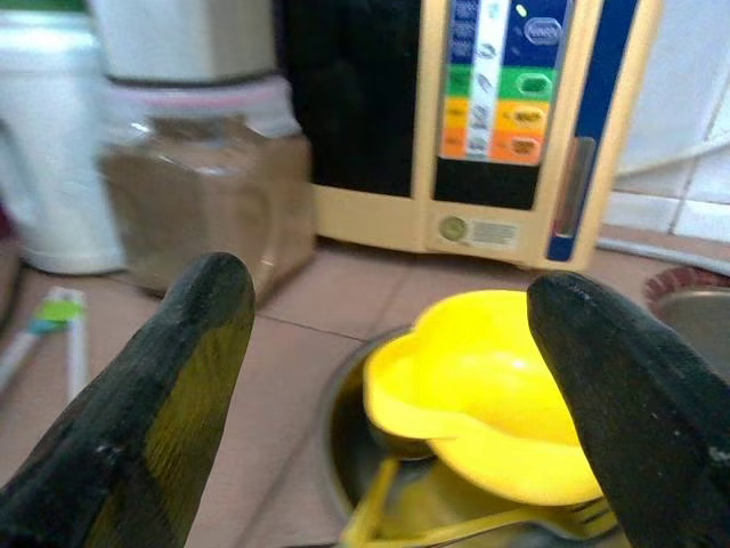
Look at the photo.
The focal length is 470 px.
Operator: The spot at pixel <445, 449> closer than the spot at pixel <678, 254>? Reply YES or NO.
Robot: YES
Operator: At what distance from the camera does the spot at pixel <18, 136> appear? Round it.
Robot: That's 30 centimeters.
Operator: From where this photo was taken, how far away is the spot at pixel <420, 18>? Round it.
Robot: That's 28 centimeters.
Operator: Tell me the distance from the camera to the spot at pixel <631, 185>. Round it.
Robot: I'd say 44 centimeters.
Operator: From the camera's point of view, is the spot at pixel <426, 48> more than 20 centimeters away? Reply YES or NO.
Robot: YES
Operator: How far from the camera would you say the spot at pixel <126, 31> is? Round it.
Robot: About 26 centimeters.
